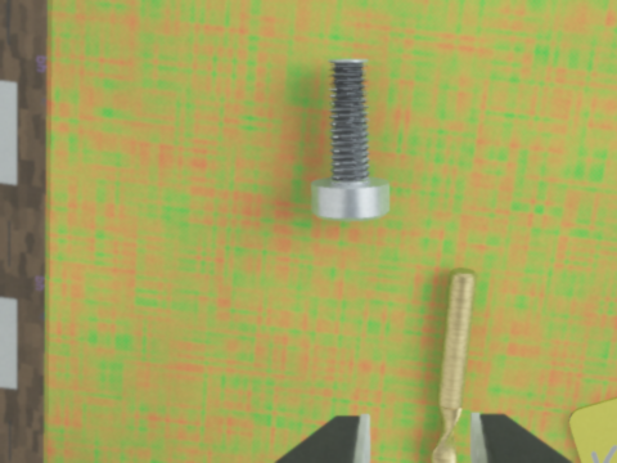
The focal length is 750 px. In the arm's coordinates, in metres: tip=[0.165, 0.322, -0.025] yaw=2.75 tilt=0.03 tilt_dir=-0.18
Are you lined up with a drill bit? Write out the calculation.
Drill bit: pixel (454, 359)
Where the gripper would land: (423, 338)
Gap right in the image: about 0.007 m
Gap up in the image: about -0.003 m
Image right, in the arm's axes = (cos(yaw), sin(yaw)) = (cos(2.75), sin(2.75)) = (-0.924, 0.382)
Image up, in the arm's axes = (-sin(yaw), cos(yaw)) = (-0.382, -0.924)
Move = gap right * image right + gap up * image up = 0.007 * (-0.924, 0.382) + (-0.003) * (-0.382, -0.924) = (-0.005, 0.005) m
New position = tip + move = (0.165, 0.322) + (-0.005, 0.005) = (0.160, 0.327) m
Length of the move = sqrt((-0.005)^2 + 0.005^2) = 0.007 m
Lined up (within 0.02 m)? 0.007 < 0.02, so yes
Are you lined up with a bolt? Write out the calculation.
Bolt: pixel (350, 153)
Where the gripper would land: (423, 338)
Gap right in the image: about -0.014 m
Gap up in the image: about 0.041 m
Image right, in the arm's axes = (cos(yaw), sin(yaw)) = (cos(2.75), sin(2.75)) = (-0.924, 0.382)
Image up, in the arm's axes = (-sin(yaw), cos(yaw)) = (-0.382, -0.924)
Move = gap right * image right + gap up * image up = -0.014 * (-0.924, 0.382) + 0.041 * (-0.382, -0.924) = (-0.003, -0.043) m
New position = tip + move = (0.165, 0.322) + (-0.003, -0.043) = (0.162, 0.279) m
Length of the move = sqrt((-0.003)^2 + (-0.043)^2) = 0.043 m
Lined up (within 0.02 m)? 0.043 >= 0.02, so no
